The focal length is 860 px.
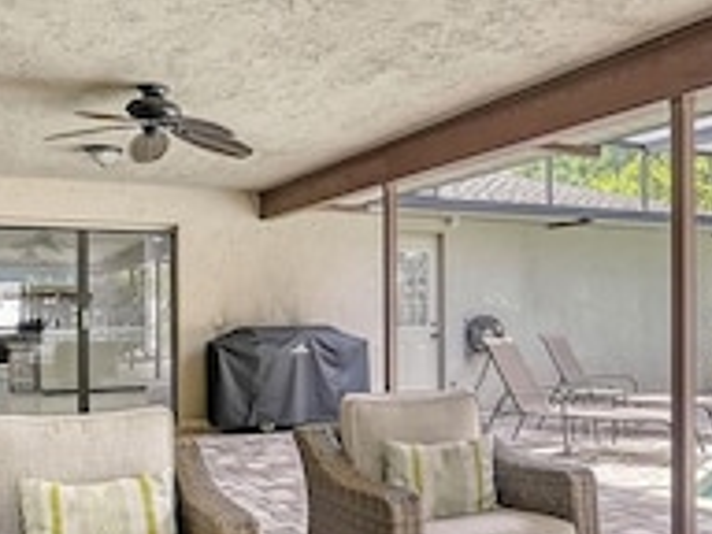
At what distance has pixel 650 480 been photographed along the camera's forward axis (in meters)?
5.77

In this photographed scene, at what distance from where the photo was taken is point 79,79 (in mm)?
4768

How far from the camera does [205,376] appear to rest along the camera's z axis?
28.3ft

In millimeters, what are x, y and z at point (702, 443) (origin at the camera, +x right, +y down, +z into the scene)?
(3013, 1547, 7130)

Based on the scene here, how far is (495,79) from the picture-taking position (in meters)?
4.76

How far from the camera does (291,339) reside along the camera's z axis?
8408 millimetres

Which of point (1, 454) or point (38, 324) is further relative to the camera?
point (38, 324)

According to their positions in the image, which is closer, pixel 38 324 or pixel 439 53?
pixel 439 53

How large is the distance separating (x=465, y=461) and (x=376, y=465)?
0.36 meters

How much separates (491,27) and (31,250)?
5799 millimetres

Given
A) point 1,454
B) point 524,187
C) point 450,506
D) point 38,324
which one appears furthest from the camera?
point 524,187

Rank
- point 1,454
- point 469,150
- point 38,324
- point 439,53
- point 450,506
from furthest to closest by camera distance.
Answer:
point 38,324 > point 469,150 > point 439,53 > point 450,506 > point 1,454

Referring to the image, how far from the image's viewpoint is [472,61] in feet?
14.5

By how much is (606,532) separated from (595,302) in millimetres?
6649

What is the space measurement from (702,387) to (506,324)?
2.71 metres

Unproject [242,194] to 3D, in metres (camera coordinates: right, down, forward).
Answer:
(-1.11, -0.67, 8.93)

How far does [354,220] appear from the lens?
373 inches

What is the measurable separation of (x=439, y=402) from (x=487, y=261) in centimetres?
678

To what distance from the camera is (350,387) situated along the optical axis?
8635mm

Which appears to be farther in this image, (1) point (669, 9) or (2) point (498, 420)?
(2) point (498, 420)

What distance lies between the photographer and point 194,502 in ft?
8.85

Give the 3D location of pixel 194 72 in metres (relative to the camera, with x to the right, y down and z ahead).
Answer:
(-0.80, -0.96, 4.60)

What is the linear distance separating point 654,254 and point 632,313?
31.8 inches
